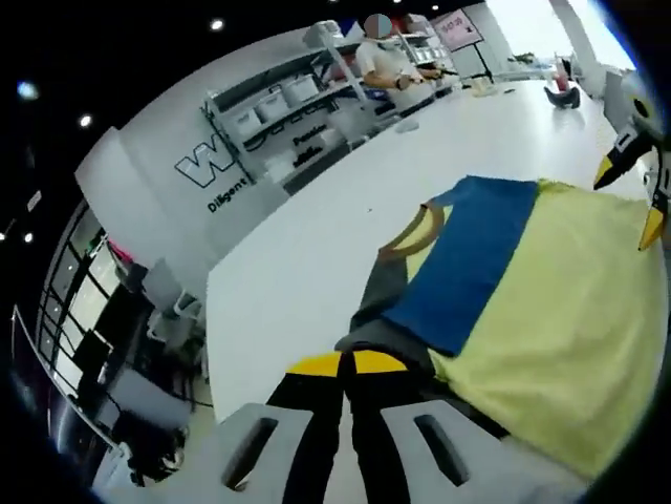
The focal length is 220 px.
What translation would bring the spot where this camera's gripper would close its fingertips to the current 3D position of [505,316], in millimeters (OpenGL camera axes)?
(163, -12, -41)

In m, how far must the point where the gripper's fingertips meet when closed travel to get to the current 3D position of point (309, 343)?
0.178

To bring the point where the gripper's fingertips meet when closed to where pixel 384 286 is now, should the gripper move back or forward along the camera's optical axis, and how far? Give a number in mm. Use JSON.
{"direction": "forward", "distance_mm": 160}

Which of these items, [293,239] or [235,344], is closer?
[235,344]

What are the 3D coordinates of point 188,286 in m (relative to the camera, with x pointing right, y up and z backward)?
(-1.694, -0.384, -2.037)

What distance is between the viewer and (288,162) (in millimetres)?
2072

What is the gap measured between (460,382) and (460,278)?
12.2 cm

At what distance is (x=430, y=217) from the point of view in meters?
0.338

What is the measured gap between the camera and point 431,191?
1.321 ft

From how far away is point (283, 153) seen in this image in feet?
7.008

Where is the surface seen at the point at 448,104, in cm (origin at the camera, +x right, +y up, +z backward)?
(65.3, 89.0, -101.5)

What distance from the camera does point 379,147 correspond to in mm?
876

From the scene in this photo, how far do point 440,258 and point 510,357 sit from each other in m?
0.154

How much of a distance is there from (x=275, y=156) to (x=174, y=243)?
1.440m

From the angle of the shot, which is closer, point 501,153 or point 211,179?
point 501,153

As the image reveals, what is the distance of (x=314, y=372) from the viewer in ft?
0.269

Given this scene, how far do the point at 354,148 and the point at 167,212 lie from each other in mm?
2095

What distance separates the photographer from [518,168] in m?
0.302

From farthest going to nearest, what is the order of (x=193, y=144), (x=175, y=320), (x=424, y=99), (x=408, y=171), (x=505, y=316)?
(x=193, y=144) > (x=175, y=320) > (x=424, y=99) > (x=408, y=171) > (x=505, y=316)

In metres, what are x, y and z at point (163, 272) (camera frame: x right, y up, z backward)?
(-1.554, -0.183, -1.487)

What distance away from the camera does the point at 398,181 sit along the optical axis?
0.514 m

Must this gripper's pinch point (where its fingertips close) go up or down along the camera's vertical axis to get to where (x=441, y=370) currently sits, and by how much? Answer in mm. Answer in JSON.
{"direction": "down", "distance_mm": 51}

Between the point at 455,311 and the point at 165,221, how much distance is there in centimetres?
262.7

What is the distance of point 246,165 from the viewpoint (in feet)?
7.008

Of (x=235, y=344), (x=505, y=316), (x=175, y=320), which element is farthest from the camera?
(x=175, y=320)

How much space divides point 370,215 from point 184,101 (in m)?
2.822

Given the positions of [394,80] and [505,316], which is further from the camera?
[394,80]
